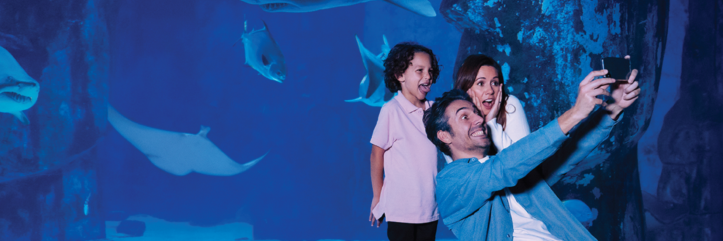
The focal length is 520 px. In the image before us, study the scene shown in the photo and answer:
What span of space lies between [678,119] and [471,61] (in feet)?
19.3

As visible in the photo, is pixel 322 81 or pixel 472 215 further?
pixel 322 81

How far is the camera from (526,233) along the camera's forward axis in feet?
4.61

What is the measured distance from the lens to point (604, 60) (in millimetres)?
1318

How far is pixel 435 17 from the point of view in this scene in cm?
1095

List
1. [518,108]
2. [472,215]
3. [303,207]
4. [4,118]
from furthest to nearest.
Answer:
1. [303,207]
2. [4,118]
3. [518,108]
4. [472,215]

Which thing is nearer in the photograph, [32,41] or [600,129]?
[600,129]

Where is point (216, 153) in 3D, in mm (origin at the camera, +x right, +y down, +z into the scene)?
(-2466, 561, 8642)

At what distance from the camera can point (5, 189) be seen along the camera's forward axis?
6.26m

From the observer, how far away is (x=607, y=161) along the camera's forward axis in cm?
312

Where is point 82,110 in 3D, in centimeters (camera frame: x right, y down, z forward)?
(-374, -14, 666)

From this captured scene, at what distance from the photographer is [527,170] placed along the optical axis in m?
1.19

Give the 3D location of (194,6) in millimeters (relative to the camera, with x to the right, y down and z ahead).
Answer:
(-4257, -2916, 12876)

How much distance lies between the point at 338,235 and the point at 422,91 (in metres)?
7.66

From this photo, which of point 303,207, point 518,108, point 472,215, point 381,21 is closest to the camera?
point 472,215

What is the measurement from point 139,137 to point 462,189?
8463 millimetres

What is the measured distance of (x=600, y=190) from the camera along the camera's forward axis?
313cm

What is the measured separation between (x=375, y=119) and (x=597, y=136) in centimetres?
862

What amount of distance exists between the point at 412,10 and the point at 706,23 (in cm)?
365

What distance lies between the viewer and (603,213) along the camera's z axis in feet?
10.2

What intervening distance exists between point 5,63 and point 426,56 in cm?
436

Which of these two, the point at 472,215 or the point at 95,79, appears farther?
the point at 95,79

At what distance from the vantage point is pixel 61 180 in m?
6.67
